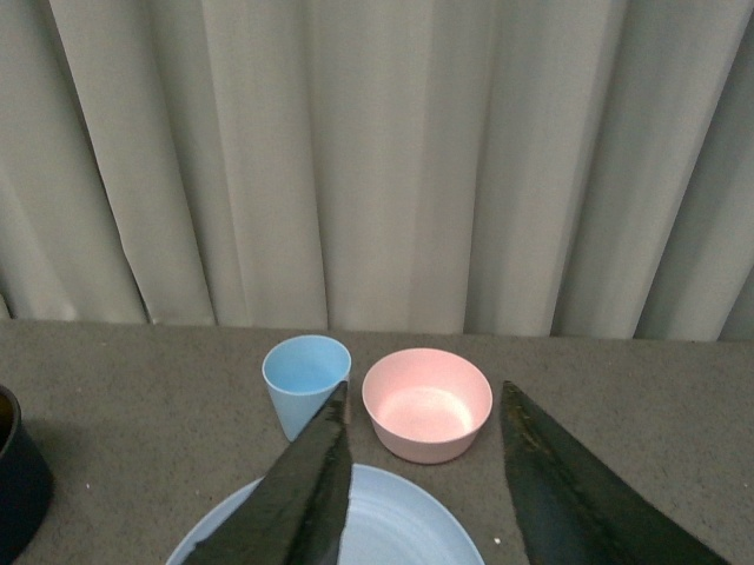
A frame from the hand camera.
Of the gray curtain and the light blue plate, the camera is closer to the light blue plate.
